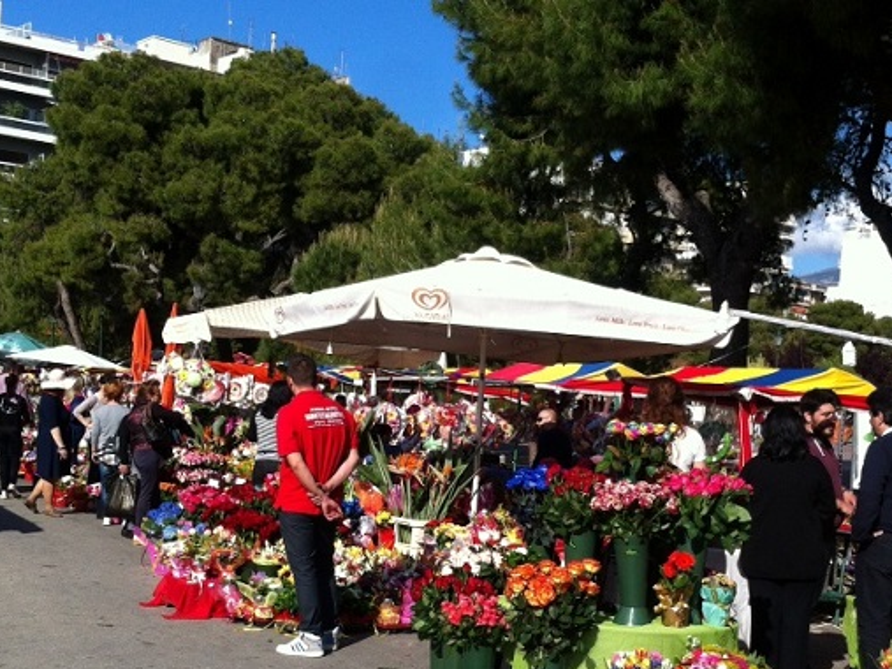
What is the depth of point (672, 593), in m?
5.727
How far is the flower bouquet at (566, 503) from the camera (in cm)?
592.6
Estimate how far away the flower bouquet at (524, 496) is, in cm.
714.1
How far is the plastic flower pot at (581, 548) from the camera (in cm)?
596.1
